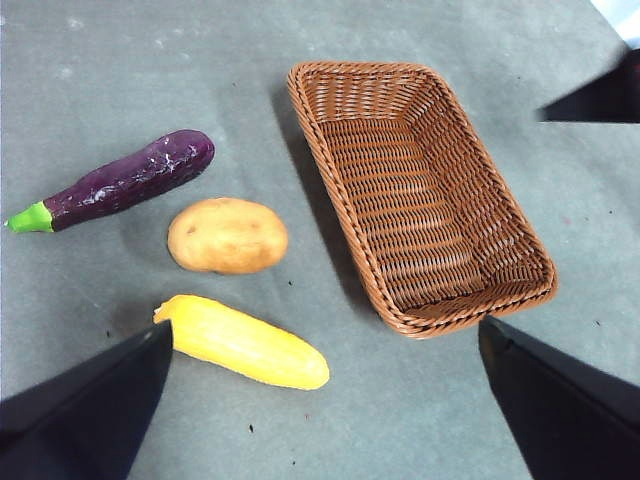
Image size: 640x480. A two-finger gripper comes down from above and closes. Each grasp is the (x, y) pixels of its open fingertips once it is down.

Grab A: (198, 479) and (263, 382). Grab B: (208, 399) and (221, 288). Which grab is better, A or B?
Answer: B

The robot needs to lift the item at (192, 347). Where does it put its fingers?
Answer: [[213, 394], [265, 311]]

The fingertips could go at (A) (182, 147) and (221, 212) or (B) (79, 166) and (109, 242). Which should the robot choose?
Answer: B

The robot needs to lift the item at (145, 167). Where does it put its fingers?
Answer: [[102, 161], [148, 224]]

